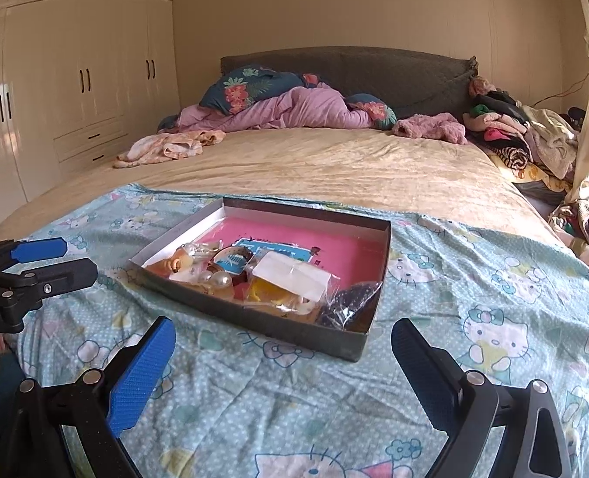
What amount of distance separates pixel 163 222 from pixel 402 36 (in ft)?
7.318

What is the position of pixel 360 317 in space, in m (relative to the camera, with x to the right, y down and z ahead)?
(0.063, 0.073, 0.239)

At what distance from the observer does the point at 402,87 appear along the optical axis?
1.619 meters

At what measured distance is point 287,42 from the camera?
6.264ft

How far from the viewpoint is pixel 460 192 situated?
0.612 m

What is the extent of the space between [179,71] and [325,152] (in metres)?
2.585

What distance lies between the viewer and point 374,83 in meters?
1.686

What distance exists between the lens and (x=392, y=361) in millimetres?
220

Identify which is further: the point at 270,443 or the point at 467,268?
the point at 467,268

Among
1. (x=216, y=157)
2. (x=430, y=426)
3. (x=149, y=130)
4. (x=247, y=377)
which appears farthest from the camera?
(x=149, y=130)

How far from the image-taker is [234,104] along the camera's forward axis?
4.434 feet

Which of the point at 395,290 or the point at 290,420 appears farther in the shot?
the point at 395,290

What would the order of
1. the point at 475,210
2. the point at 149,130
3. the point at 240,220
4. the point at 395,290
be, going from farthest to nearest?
the point at 149,130
the point at 475,210
the point at 240,220
the point at 395,290

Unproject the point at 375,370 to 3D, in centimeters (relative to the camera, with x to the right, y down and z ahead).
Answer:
(7.4, 11.7, 21.3)

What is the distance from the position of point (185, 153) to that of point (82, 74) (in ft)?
5.603

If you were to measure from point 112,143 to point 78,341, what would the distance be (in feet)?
8.031

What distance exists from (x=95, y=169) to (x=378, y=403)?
1.454 meters

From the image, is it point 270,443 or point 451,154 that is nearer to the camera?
point 270,443

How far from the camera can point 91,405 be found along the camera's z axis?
4.8cm

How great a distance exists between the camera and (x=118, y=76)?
68.53 inches

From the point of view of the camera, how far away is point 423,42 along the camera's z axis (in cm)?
151.5

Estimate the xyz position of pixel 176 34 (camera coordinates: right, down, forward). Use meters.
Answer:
(-1.275, -2.309, 2.131)

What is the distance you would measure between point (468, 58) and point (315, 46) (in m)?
1.280
